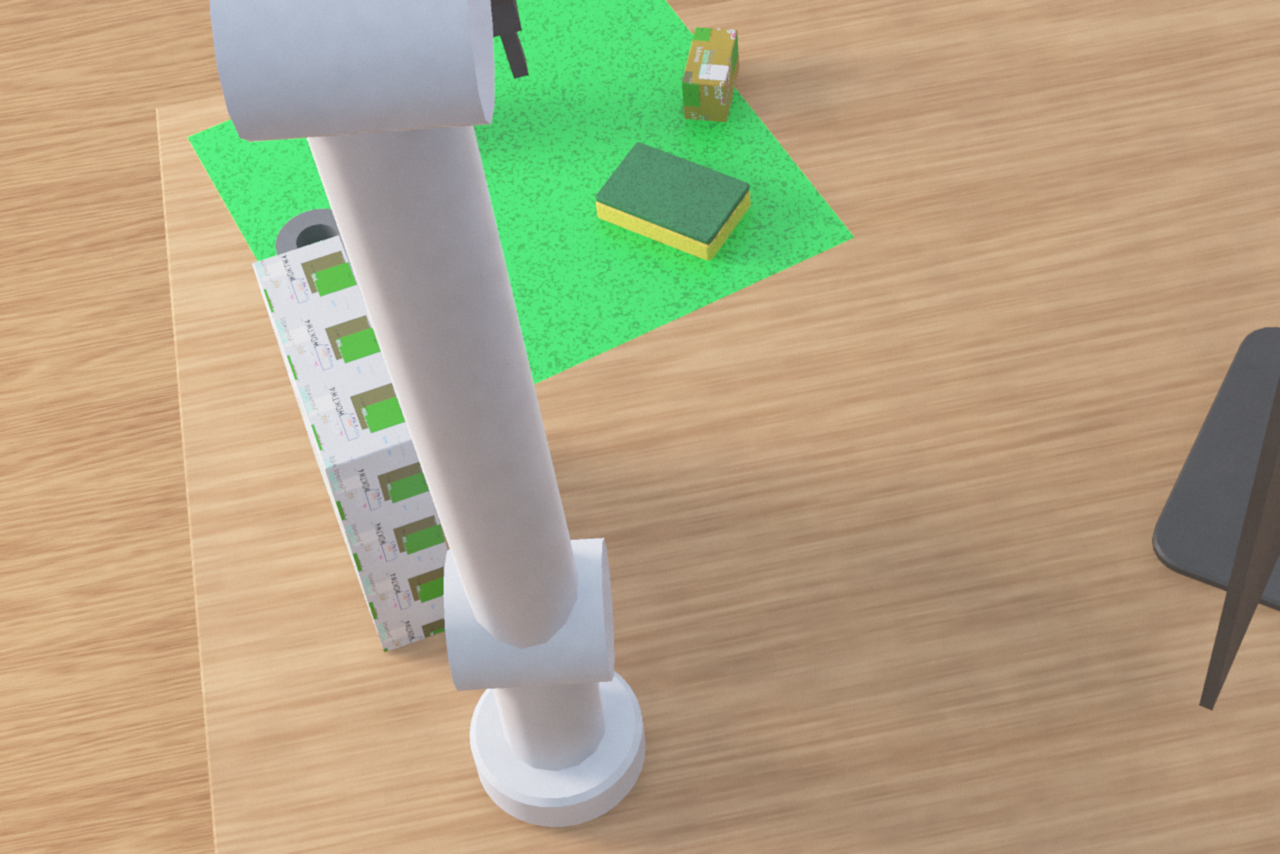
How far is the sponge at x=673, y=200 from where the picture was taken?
Approximately 5.6 feet.
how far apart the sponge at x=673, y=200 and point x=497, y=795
Approximately 1.6 feet.
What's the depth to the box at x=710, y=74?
Approximately 5.7 feet.
